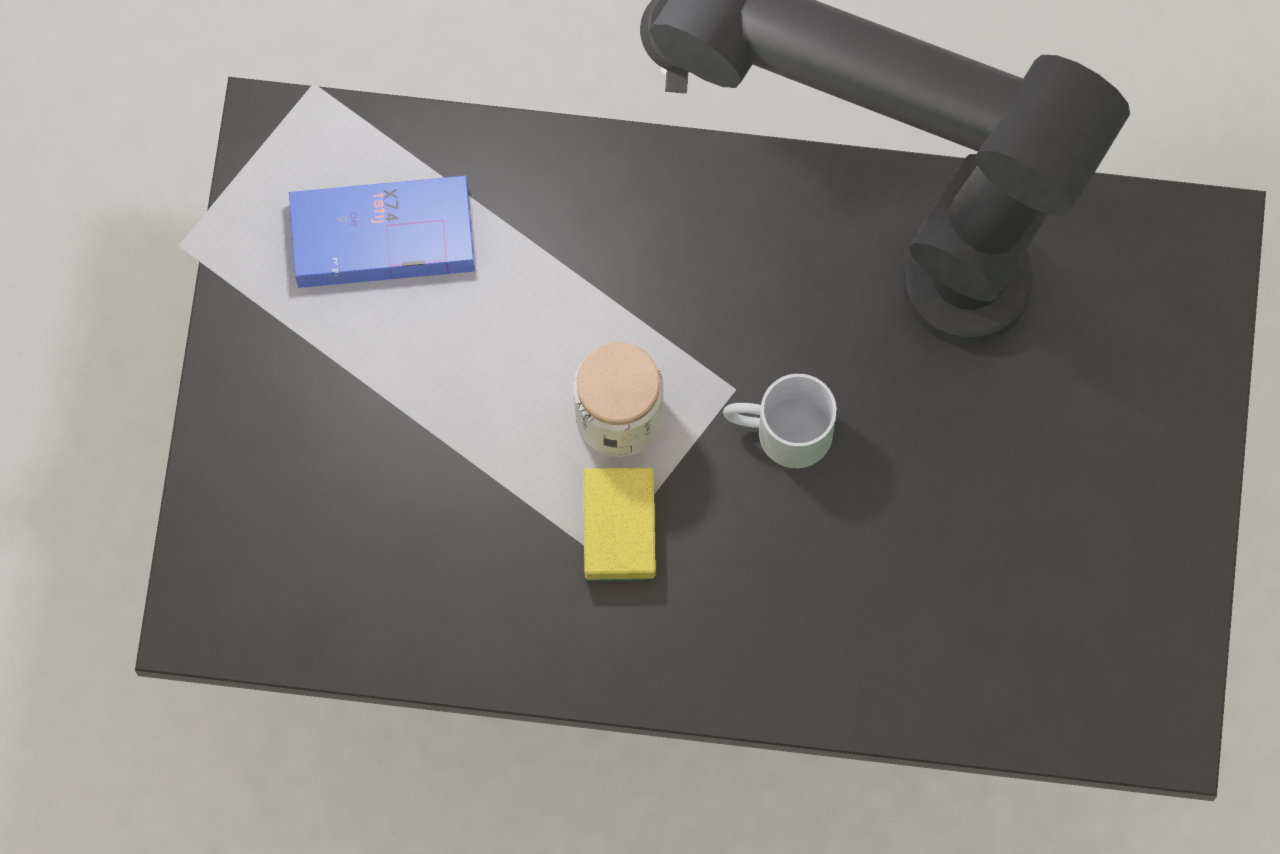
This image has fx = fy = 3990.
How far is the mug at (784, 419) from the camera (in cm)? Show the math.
True size: about 8.5 cm
Endpoints: (762, 445), (819, 381)
Apparent size = sqrt((819 - 762)^2 + (445 - 381)^2) = 86 px
Depth = focal length * true size / apparent size = 3990 * 8.5 / 86 = 394.4 cm
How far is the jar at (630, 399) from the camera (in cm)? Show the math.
True size: about 8.6 cm
Endpoints: (574, 399), (663, 399)
Apparent size = 663 - 574 = 89 px
Depth = focal length * true size / apparent size = 3990 * 8.6 / 89 = 385.6 cm
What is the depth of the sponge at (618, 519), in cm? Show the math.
True size: about 11.2 cm
Endpoints: (618, 468), (619, 580)
Apparent size = sqrt((619 - 618)^2 + (580 - 468)^2) = 112 px
Depth = focal length * true size / apparent size = 3990 * 11.2 / 112 = 399.0 cm
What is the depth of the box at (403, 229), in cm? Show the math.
True size: about 17.9 cm
Endpoints: (292, 240), (470, 223)
Apparent size = sqrt((470 - 292)^2 + (240 - 223)^2) = 179 px
Depth = focal length * true size / apparent size = 3990 * 17.9 / 179 = 399.0 cm
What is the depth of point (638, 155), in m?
4.07
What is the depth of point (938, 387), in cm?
399.6
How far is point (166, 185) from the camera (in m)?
4.72
